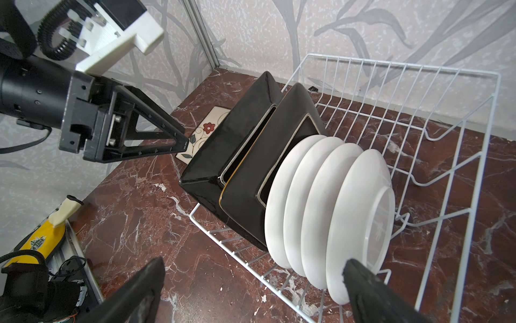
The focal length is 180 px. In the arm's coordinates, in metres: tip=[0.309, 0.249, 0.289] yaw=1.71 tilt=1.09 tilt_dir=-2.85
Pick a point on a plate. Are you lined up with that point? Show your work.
Plate: at (330, 176)
Spot straight below the gripper: (292, 288)
Offset right in the picture ≈ 0.071 m
Offset up in the picture ≈ 0.096 m
Picture right, in the arm's axes = (cos(yaw), sin(yaw)) = (cos(1.71), sin(1.71)) = (-0.139, 0.990)
Picture up, in the arm's axes = (-sin(yaw), cos(yaw)) = (-0.990, -0.139)
Move = offset right × picture right + offset up × picture up = 0.071 × (-0.139, 0.990) + 0.096 × (-0.990, -0.139) = (-0.105, 0.057) m
Target = tip + move = (0.309, 0.249) + (-0.105, 0.057) = (0.204, 0.306) m
Distance to move = √((-0.105)² + 0.057²) = 0.119 m
Lined up (within 0.02 m)? 0.119 ≥ 0.02, so no
